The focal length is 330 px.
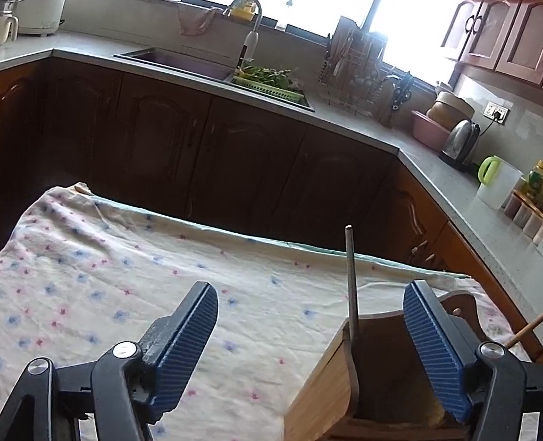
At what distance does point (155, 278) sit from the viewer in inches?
14.39

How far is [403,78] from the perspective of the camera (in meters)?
1.355

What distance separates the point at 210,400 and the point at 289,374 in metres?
0.088

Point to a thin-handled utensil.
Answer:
(351, 277)

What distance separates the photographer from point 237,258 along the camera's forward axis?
44.3 cm

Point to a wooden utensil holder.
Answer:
[366,405]

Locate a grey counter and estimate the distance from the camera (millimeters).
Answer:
[217,86], 1049 millimeters

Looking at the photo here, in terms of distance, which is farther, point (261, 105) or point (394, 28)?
point (394, 28)

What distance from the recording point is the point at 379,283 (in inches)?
19.33

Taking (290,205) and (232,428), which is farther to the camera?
(290,205)

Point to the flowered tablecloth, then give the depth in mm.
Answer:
[111, 277], 342 mm

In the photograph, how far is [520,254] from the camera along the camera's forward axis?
0.674m

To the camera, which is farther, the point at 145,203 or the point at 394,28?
the point at 394,28

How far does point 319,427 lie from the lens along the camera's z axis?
0.185 meters

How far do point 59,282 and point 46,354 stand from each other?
0.093 m

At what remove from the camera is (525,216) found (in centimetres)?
85.3

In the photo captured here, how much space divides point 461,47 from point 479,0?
295 mm

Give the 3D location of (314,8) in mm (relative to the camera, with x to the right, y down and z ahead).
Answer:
(205, -1145, 1505)

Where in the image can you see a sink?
(175,59)

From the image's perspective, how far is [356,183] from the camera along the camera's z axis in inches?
49.04

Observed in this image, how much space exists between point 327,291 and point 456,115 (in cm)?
133.5

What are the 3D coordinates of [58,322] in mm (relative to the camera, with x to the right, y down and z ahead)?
(-215, 103, 267)
